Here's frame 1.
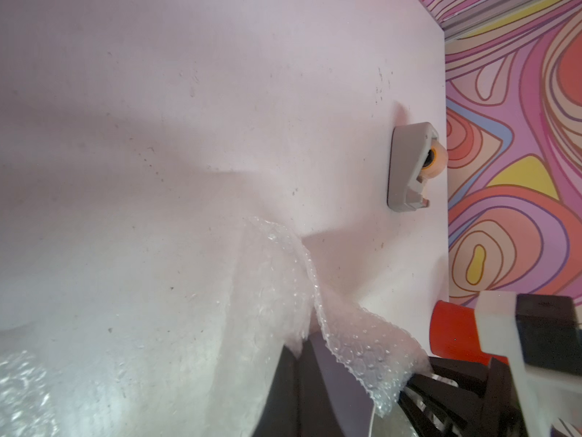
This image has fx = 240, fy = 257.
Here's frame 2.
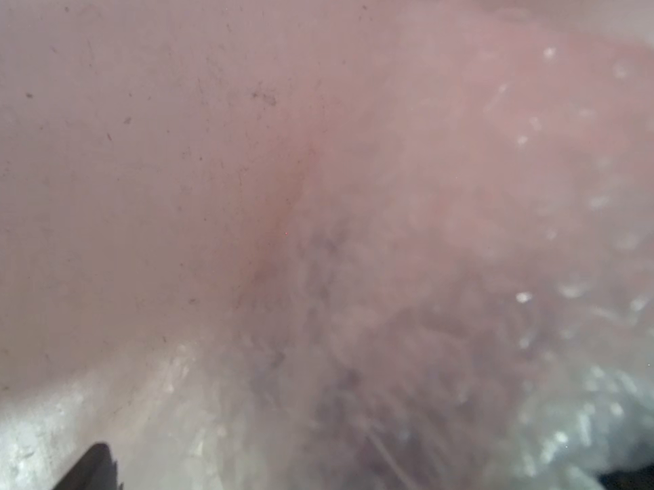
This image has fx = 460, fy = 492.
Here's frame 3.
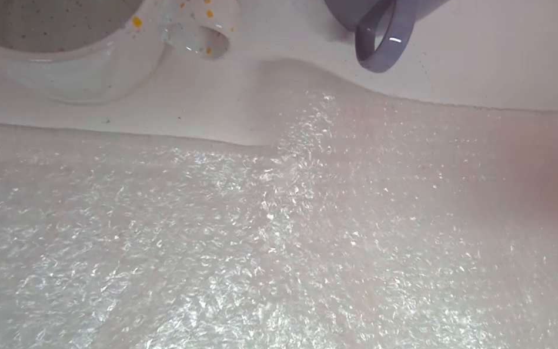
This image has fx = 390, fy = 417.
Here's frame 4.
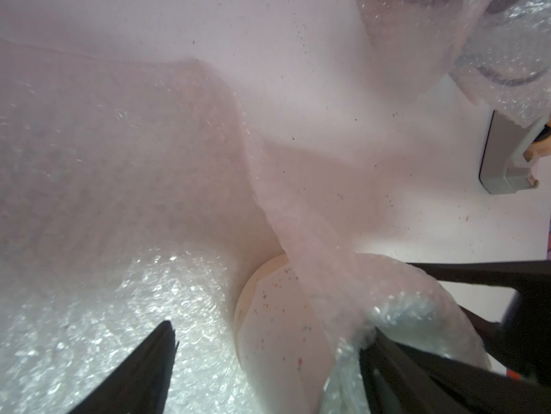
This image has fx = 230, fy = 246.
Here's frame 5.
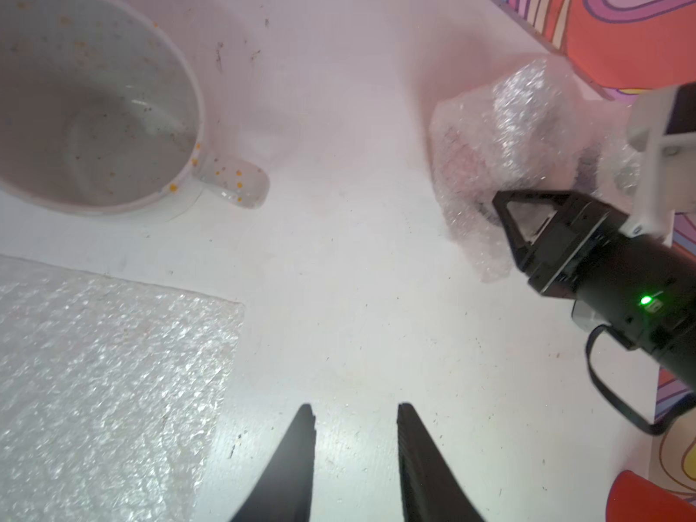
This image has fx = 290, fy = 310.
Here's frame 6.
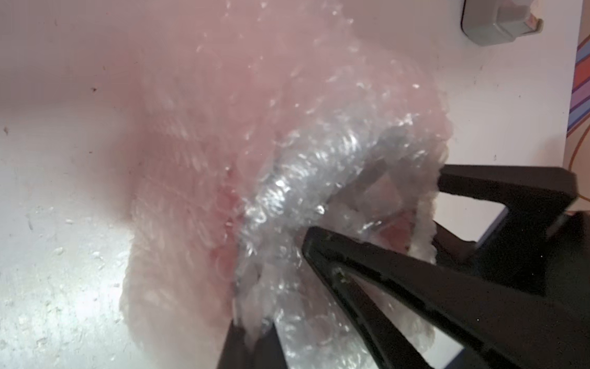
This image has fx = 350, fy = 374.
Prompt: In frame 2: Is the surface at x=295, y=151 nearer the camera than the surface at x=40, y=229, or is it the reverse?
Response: surface at x=40, y=229

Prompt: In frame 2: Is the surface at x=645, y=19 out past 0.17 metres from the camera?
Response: yes

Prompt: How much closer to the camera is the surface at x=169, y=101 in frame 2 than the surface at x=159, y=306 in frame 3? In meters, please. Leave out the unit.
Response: 0.126

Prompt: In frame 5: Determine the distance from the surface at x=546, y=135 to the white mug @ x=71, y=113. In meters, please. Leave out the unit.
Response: 0.340

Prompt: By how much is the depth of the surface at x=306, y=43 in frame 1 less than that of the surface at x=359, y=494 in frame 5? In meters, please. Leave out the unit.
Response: 0.049

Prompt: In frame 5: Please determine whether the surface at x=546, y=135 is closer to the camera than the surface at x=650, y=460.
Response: yes

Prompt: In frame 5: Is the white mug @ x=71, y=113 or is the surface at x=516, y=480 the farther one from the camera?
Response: surface at x=516, y=480

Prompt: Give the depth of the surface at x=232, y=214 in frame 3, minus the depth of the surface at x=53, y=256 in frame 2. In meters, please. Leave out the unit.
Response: 0.145

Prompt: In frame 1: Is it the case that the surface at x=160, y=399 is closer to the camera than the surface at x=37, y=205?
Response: no

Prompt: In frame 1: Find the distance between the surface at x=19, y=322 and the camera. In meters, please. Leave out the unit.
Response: 0.112

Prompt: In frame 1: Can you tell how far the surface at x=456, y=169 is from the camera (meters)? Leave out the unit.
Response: 0.578

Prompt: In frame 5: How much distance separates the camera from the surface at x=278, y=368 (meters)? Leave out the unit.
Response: 0.246

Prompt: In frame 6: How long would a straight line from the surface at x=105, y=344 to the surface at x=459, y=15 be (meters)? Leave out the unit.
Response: 0.337

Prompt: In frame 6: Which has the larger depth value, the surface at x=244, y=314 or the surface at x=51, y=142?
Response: surface at x=51, y=142

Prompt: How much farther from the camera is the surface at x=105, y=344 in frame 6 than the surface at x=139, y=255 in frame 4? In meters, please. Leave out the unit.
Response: 0.038

